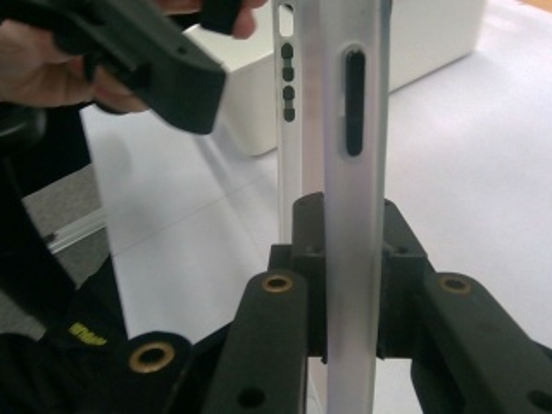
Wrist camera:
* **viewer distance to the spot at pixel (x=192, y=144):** 15 inches
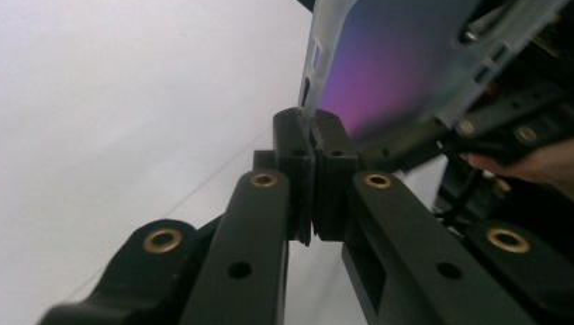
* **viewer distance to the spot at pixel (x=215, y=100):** 12 inches
